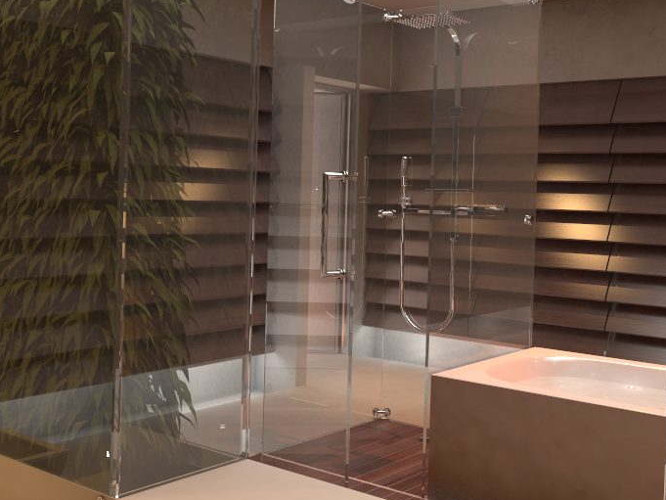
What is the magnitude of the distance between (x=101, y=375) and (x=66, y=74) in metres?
0.61

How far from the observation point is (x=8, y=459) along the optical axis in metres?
1.97

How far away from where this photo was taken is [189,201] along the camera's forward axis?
1801mm

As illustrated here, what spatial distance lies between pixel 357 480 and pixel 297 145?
144 centimetres

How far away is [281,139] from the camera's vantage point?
386 centimetres

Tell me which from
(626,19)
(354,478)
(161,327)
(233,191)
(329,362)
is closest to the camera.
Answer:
(161,327)

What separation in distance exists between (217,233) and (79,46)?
0.47 m

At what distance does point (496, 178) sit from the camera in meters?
3.81

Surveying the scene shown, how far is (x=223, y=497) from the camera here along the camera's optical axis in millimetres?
1741

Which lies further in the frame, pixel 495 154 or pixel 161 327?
pixel 495 154

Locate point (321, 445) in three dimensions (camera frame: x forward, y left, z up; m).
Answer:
(3.47, 0.04, -0.77)

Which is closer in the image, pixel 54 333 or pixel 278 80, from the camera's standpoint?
pixel 54 333

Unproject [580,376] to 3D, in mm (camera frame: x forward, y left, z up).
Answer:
(3871, -1108, -564)

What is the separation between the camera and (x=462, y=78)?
11.6ft

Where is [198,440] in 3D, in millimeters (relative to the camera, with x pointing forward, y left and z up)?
(1866, 283, -400)

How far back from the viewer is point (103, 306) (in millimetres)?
1731

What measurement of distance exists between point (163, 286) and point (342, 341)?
5.23ft

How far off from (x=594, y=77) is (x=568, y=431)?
10.3 feet

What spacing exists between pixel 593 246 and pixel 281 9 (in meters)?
2.81

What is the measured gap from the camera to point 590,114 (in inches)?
217

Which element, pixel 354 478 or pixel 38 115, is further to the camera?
pixel 354 478

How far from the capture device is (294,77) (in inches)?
146

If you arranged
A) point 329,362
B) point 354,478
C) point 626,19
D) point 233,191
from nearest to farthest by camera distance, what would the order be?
point 233,191 → point 329,362 → point 354,478 → point 626,19
